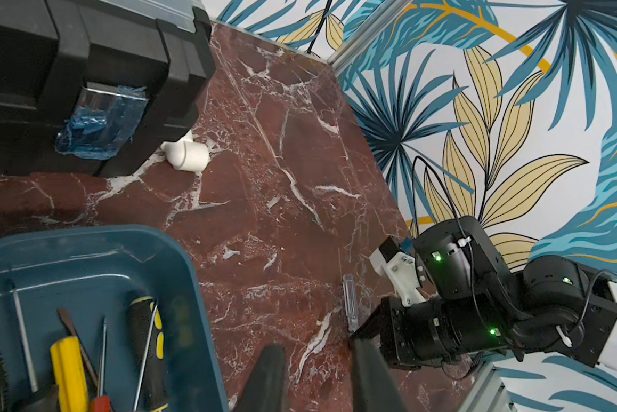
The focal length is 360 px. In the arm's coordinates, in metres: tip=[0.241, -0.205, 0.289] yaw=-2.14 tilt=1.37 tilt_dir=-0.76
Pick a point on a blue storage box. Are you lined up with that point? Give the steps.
Blue storage box: at (57, 255)
Going straight down, the gripper lands: below the picture
Gap right in the picture ≈ -0.049 m
Gap up in the picture ≈ 0.117 m
Picture right, in the arm's axes = (cos(yaw), sin(yaw)) = (cos(-2.14), sin(-2.14)) = (-0.539, -0.842)
Picture up, in the arm's axes = (-sin(yaw), cos(yaw)) = (0.842, -0.539)
Move = gap right * picture right + gap up * picture up = -0.049 * (-0.539, -0.842) + 0.117 * (0.842, -0.539) = (0.125, -0.022) m
New position = tip + move = (0.241, -0.205) + (0.125, -0.022) = (0.366, -0.227) m
Distance to move = sqrt(0.125^2 + (-0.022)^2) = 0.127 m
Lined up (within 0.02 m)? 0.127 >= 0.02, so no
